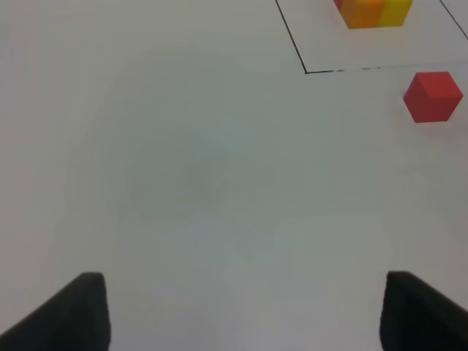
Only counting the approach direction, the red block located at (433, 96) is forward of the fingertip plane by 36.4cm.
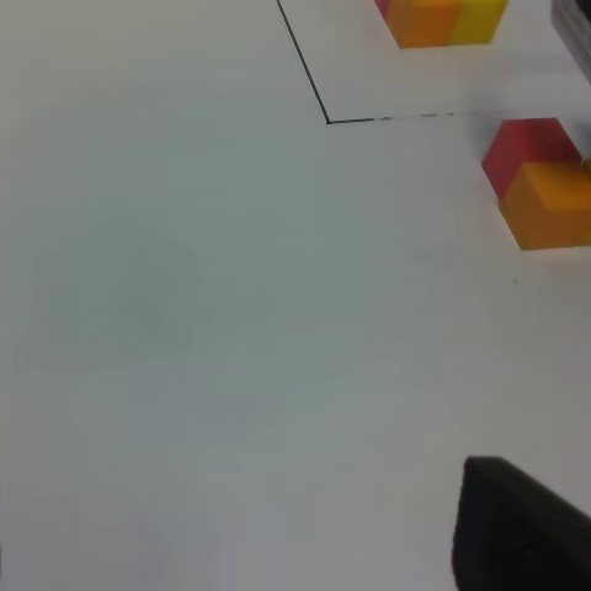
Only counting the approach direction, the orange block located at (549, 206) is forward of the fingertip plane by 33.7cm.
